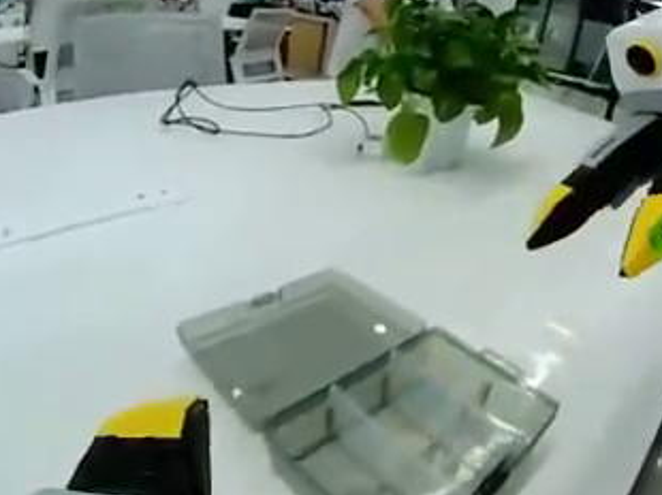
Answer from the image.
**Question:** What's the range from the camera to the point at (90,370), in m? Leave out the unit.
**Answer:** 0.316

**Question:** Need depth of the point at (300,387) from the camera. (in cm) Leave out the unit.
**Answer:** 29.8

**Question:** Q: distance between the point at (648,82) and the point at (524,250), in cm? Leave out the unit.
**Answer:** 34.7

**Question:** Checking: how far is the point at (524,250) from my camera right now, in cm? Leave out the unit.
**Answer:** 54.2

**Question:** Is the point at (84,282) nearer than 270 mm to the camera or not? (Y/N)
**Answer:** N

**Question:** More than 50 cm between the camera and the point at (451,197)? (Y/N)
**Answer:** Y

